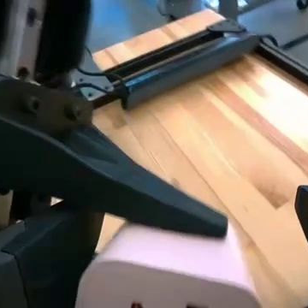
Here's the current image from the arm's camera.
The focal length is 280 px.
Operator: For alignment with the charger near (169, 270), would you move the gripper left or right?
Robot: Left, that's it.
